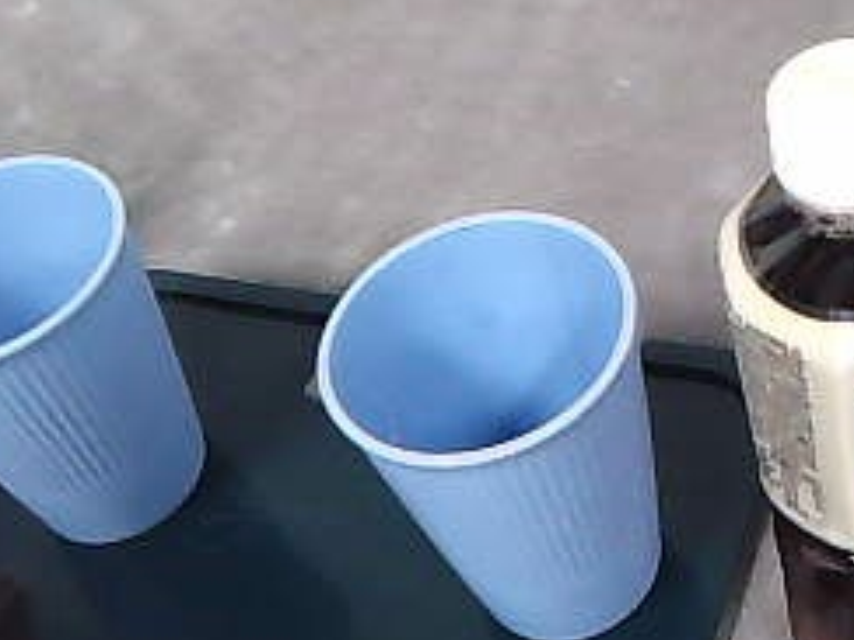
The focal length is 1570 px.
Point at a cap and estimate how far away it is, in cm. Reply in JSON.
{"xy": [848, 103], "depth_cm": 28.9}
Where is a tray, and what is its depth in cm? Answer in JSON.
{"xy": [281, 627], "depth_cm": 47.3}
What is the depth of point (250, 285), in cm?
57.4
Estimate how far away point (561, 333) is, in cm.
44.0
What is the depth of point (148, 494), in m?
0.499
